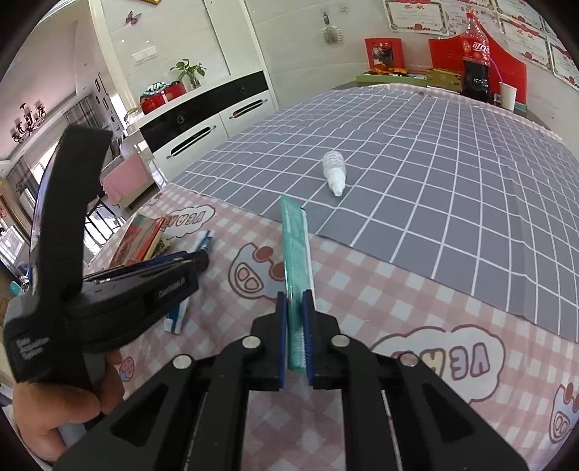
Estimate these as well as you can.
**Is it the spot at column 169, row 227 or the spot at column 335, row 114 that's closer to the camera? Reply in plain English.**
The spot at column 169, row 227 sits closer.

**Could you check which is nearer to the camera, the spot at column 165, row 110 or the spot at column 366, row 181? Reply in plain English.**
The spot at column 366, row 181 is closer to the camera.

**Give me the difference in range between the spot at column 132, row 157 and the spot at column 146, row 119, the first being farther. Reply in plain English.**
The spot at column 132, row 157 is 1227 mm farther back.

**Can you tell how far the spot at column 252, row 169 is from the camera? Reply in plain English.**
Looks like 306 mm.

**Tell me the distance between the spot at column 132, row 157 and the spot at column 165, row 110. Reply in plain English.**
It's about 1750 mm.

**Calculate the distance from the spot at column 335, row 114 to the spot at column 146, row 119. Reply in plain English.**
It comes to 885 mm.

